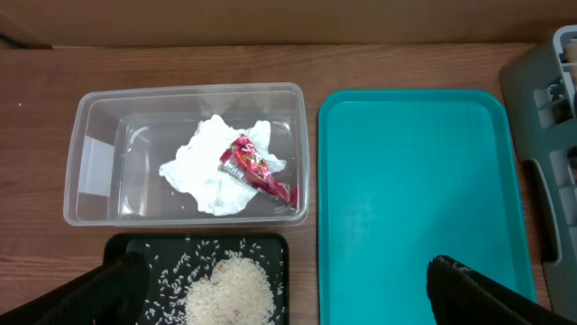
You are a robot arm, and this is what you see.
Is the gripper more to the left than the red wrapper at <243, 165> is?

No

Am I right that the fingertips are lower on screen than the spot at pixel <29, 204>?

Yes

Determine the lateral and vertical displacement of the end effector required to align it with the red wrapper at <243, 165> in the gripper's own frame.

Left 6.7cm, down 12.0cm

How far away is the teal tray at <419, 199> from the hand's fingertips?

Around 41.8cm

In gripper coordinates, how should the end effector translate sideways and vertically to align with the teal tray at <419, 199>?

Right 20.4cm, down 18.2cm

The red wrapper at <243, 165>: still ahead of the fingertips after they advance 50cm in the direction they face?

No

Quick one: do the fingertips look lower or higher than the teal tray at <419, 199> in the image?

Lower

